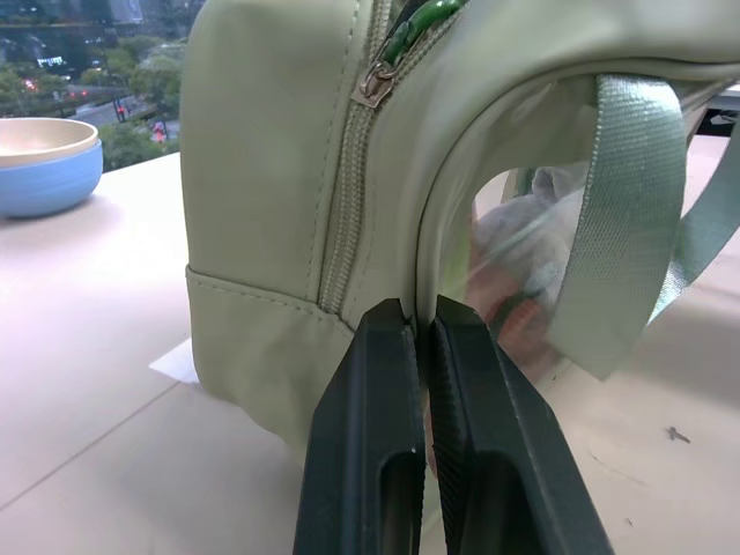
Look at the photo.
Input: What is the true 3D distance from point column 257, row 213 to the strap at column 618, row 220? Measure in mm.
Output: About 91 millimeters.
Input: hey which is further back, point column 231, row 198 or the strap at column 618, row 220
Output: Point column 231, row 198.
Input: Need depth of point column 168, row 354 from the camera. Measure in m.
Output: About 0.258 meters.
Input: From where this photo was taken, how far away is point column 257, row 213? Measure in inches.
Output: About 5.1 inches.
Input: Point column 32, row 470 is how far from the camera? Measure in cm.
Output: About 19.4 centimeters.
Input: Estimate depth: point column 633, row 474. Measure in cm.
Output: About 17.6 centimeters.
